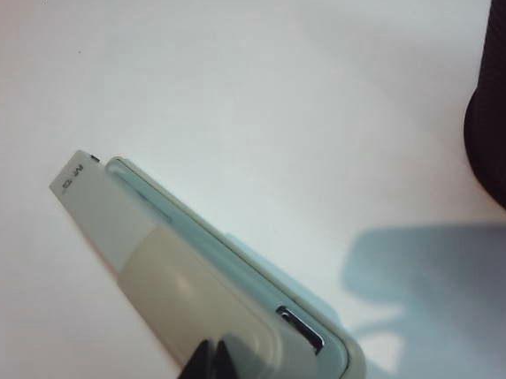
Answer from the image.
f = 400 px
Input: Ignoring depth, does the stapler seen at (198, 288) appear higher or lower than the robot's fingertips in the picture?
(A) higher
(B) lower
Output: (A)
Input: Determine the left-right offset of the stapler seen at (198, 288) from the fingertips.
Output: Left by 0.006 metres
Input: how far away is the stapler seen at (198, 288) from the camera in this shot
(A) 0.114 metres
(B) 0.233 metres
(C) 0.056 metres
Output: (A)
